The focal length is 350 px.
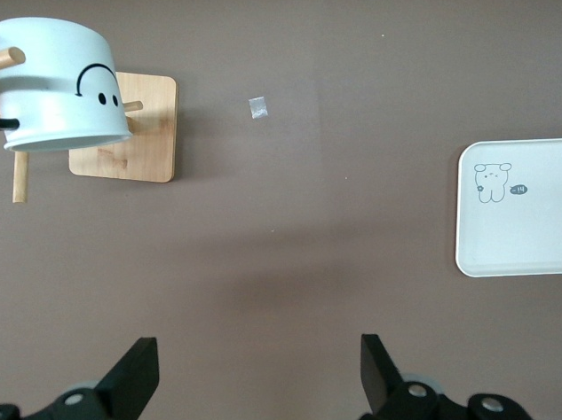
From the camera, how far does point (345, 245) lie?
0.561 meters

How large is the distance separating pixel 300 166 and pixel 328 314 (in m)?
0.252

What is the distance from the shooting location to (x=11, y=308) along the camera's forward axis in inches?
22.83

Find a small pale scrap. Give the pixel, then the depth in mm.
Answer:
[259,107], 534 mm

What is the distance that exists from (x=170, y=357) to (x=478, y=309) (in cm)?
53.1

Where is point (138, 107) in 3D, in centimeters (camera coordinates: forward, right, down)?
(39.2, -16.2, -11.7)

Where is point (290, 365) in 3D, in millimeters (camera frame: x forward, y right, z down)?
(589, 17, 269)

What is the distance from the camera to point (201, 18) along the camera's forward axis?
0.517 metres

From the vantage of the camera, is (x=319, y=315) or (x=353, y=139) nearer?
(x=353, y=139)

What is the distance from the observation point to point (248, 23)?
0.517 metres

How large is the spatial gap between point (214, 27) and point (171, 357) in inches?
21.34

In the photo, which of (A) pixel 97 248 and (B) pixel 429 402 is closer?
(B) pixel 429 402

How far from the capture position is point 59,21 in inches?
10.11

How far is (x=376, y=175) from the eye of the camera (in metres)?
0.546

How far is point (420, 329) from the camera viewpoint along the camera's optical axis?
578 mm

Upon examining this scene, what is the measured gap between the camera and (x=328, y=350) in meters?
0.584

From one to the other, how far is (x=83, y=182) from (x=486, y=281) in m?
0.681

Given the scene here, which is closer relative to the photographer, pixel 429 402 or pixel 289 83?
pixel 429 402
